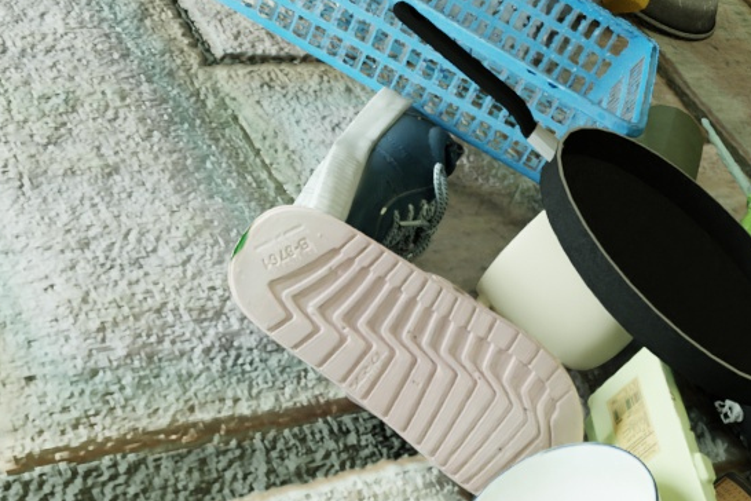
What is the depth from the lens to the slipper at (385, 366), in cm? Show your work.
Edges: (255, 218), (549, 449)
Real size parallel to the image plane ≈ 21.9 cm
Apparent size = √((549 - 255)² + (449 - 218)²) = 374 px
Focal length ≈ 1260 px
Distance from the camera = focal length × real size / apparent size = 1260 × 21.9 / 374 = 73.8 cm
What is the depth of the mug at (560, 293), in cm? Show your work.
Edges: (508, 242), (595, 369)
Real size parallel to the image plane ≈ 10.3 cm
Apparent size = √((595 - 508)² + (369 - 242)²) = 154 px
Distance from the camera = focal length × real size / apparent size = 1260 × 10.3 / 154 = 84.3 cm
